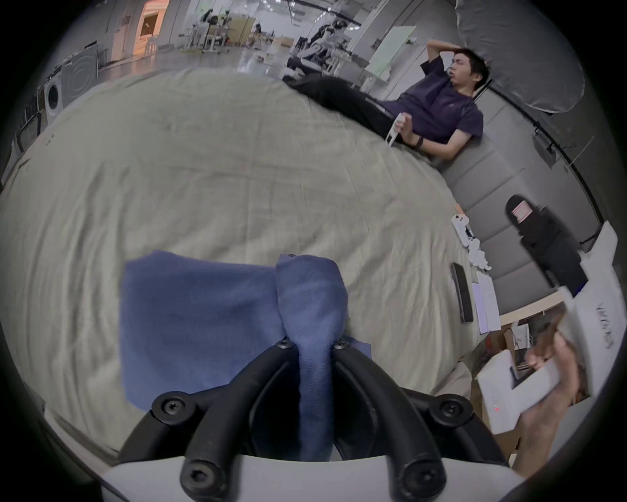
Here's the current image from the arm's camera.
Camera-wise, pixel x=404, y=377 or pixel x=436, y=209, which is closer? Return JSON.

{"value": "pixel x=404, y=377"}

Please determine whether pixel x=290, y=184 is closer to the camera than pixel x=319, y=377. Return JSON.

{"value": false}

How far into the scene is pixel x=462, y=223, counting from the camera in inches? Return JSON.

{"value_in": 20.5}

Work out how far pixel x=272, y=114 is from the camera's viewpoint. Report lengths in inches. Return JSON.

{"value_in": 15.3}

